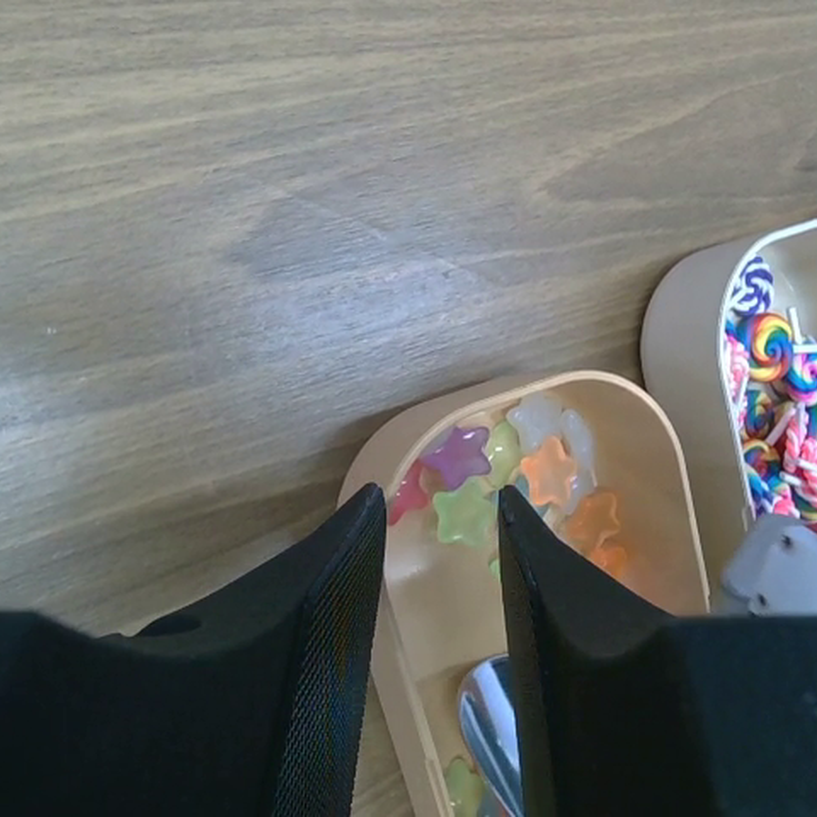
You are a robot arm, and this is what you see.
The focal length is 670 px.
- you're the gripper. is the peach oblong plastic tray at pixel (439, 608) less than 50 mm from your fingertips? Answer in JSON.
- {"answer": false}
